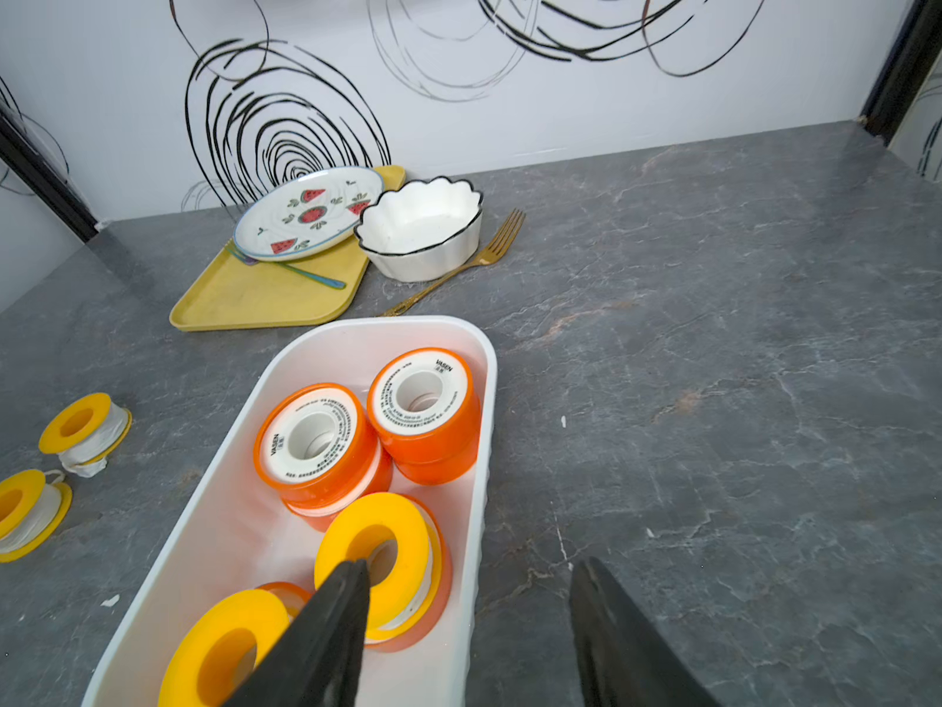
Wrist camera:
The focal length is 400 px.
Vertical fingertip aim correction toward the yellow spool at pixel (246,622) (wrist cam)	down
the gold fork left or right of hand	right
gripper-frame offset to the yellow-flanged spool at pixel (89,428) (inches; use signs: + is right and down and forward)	-12.7, 4.5, 8.1
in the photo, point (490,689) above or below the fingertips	below
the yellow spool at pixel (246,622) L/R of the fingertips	left
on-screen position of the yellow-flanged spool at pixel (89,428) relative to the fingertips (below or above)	above
